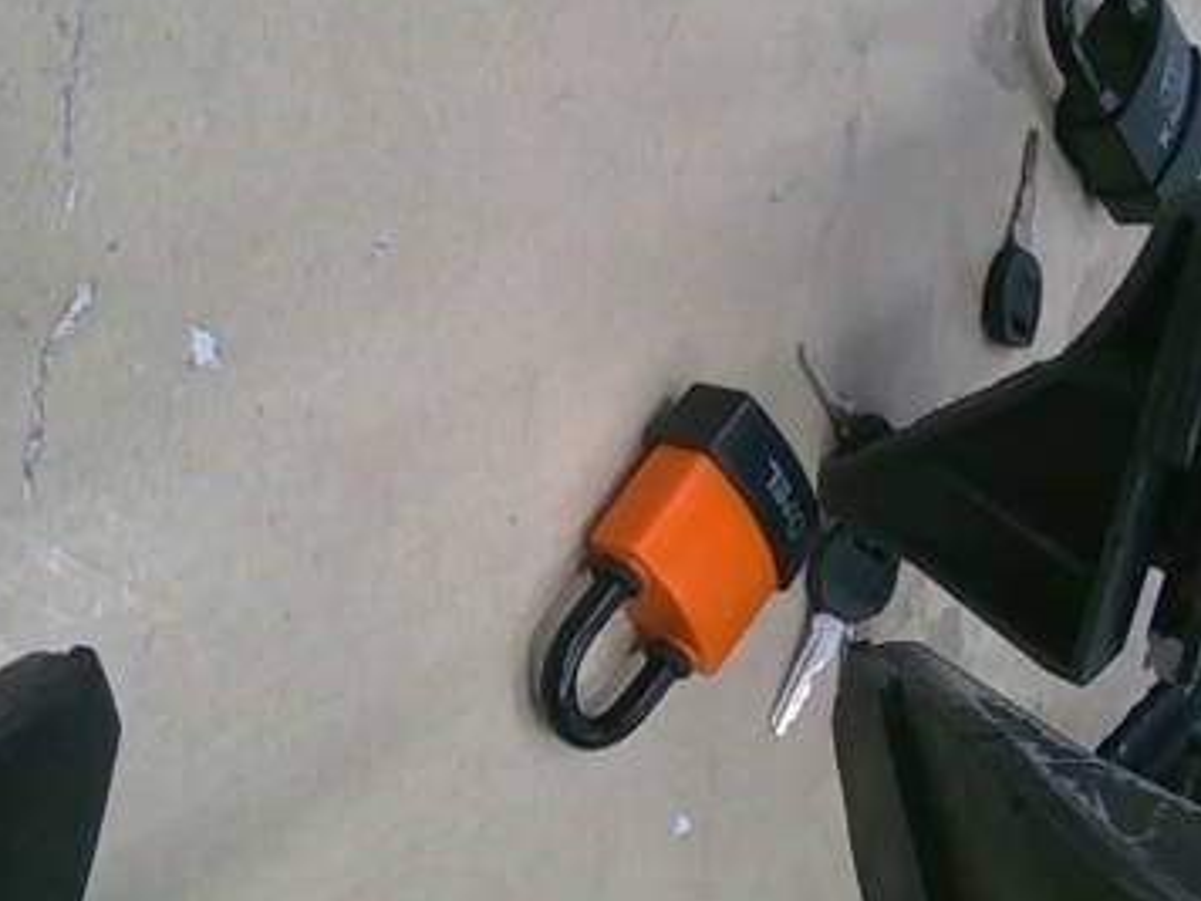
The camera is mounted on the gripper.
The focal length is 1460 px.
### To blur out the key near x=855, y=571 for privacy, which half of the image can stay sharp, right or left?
left

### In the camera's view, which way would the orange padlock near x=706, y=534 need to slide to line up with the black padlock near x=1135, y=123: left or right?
right

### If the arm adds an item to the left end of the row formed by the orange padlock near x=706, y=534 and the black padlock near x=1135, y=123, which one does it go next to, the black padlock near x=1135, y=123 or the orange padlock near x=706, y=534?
the orange padlock

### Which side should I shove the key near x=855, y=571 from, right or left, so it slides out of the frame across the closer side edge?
left

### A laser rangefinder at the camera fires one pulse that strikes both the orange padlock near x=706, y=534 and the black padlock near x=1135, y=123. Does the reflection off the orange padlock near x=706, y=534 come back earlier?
yes

